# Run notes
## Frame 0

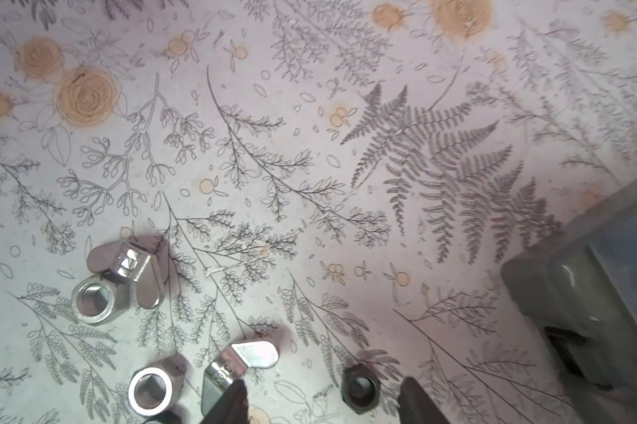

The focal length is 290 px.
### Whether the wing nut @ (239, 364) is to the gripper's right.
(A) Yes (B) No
(B) No

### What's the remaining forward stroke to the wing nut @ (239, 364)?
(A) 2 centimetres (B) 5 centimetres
(B) 5 centimetres

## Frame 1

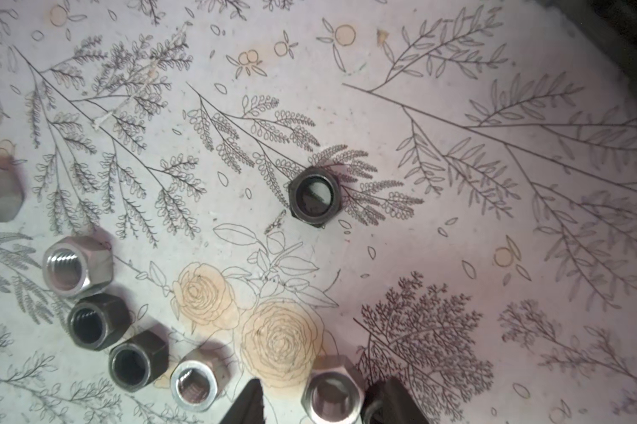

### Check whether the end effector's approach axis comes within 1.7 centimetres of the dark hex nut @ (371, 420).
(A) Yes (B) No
(B) No

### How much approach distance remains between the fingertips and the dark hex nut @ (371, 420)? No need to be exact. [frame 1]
1 centimetre.

